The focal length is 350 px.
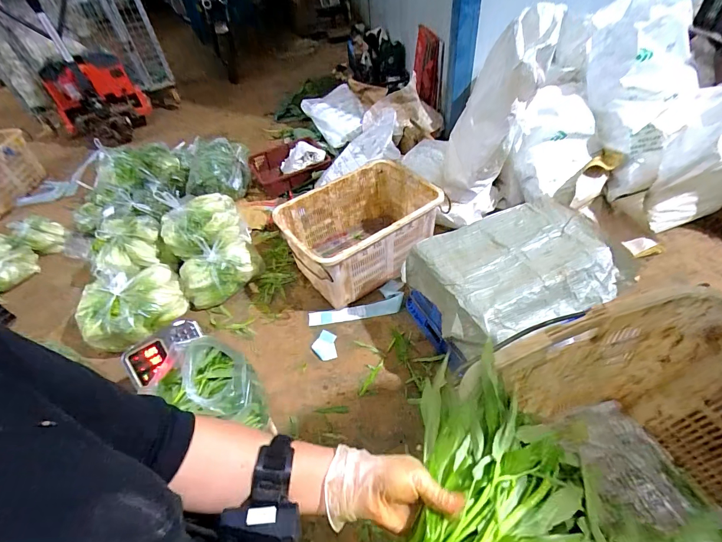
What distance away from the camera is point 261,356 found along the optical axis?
4.915ft

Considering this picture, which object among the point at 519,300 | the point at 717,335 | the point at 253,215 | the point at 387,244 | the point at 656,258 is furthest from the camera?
the point at 253,215

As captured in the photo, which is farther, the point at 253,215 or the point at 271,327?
the point at 253,215

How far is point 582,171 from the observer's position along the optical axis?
1.812m

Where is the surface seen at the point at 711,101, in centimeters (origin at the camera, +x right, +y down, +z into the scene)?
(161.6, -78.0, 162.6)

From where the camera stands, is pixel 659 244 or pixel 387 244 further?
pixel 659 244

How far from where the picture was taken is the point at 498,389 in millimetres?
466

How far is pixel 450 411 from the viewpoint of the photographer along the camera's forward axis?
430 millimetres

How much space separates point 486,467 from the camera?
365mm

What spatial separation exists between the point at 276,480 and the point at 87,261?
218.0 cm

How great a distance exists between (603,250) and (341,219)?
117.2cm

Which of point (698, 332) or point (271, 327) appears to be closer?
point (698, 332)

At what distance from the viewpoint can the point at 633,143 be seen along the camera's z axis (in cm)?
171.9

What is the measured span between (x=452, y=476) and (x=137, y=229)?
6.111 feet

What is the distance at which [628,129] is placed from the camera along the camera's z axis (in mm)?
1721

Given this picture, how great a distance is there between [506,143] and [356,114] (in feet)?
4.832

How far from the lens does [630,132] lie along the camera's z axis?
1.720m

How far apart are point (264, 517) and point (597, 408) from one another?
2.525ft

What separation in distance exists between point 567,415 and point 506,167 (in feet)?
5.185

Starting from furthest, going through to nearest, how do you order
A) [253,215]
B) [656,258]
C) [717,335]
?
[253,215] → [656,258] → [717,335]

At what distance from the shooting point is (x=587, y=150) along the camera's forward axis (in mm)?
1844

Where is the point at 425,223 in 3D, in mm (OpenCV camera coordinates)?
(309, -227, 1686)

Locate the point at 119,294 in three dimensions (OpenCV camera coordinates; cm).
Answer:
(-99.9, 9.9, 145.6)
